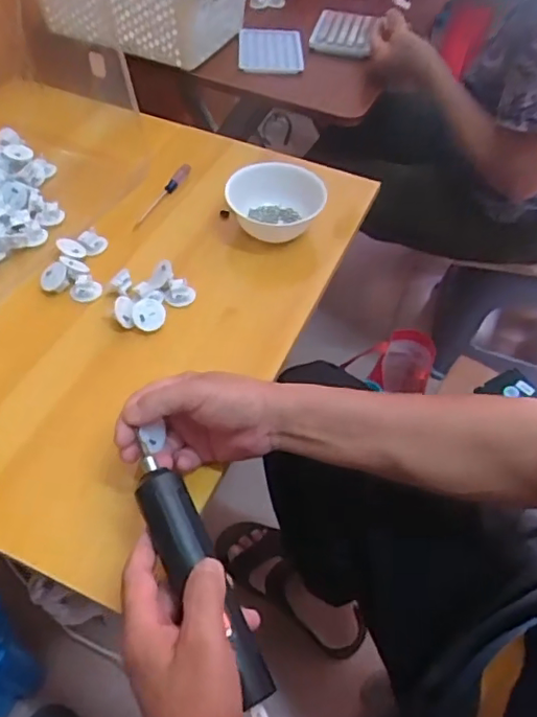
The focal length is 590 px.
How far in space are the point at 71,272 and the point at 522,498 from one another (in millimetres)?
477

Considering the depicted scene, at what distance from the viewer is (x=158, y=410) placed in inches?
17.78

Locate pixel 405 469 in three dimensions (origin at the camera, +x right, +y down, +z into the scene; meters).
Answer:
(0.107, 0.086, 0.465)

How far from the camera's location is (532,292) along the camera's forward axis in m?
1.01

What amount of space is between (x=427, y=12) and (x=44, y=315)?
0.92 meters

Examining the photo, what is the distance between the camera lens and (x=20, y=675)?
789 mm

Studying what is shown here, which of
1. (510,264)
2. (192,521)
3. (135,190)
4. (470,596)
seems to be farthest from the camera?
(510,264)

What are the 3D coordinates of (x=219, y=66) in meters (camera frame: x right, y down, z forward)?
(-0.072, -0.432, 0.870)

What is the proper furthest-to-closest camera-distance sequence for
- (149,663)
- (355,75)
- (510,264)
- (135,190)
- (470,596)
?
1. (510,264)
2. (355,75)
3. (135,190)
4. (470,596)
5. (149,663)

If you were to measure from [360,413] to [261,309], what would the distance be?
0.713ft

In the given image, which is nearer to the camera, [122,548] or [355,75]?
[122,548]

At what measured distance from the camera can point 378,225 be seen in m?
1.06

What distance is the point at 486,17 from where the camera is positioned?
119.6cm

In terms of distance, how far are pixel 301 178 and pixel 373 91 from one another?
0.28 meters

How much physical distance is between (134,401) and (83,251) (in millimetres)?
263

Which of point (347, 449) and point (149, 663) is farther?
point (347, 449)

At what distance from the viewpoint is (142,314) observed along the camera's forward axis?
0.59 meters

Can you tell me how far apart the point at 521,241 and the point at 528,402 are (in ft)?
1.97

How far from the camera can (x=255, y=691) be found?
372 mm

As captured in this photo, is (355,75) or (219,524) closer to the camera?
(355,75)

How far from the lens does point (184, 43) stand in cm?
85.0

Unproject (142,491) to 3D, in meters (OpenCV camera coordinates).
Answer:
(-0.091, 0.096, 0.431)

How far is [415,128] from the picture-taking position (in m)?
0.94
